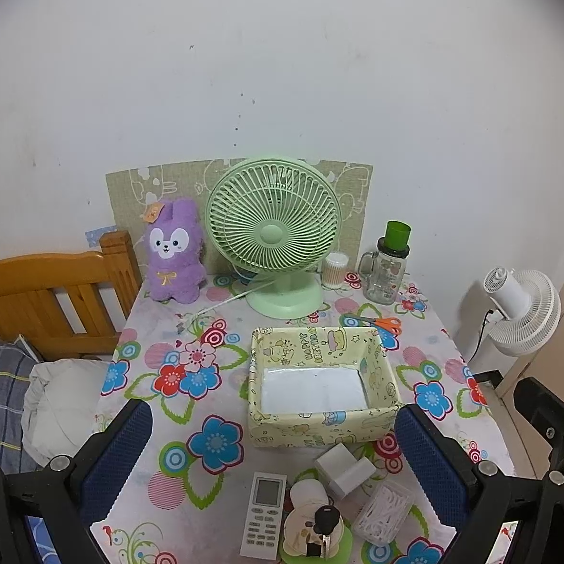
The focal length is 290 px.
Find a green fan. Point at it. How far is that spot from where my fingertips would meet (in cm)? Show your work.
Where the fingertips would meet: at (271, 393), depth: about 13.1 cm
Green fan: at (271, 215), depth: about 41.1 cm
Ahead = object depth - fingertip depth = 41.1 - 13.1 = 28.0 cm
Right of the fingertips: about 0.1 cm
Down from the fingertips: about -18.4 cm
Straight-line distance = sqrt(ahead^2 + right^2 + down^2) = sqrt(28.0^2 + 0.1^2 + (-18.4)^2) = 33.5 cm
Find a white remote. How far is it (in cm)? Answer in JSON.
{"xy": [266, 497], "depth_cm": 32.6}
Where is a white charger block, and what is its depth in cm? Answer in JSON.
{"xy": [338, 467], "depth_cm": 35.3}
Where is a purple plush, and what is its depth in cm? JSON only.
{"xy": [176, 273], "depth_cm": 59.3}
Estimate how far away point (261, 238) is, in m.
0.44
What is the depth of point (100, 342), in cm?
80.0
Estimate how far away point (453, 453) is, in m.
0.07
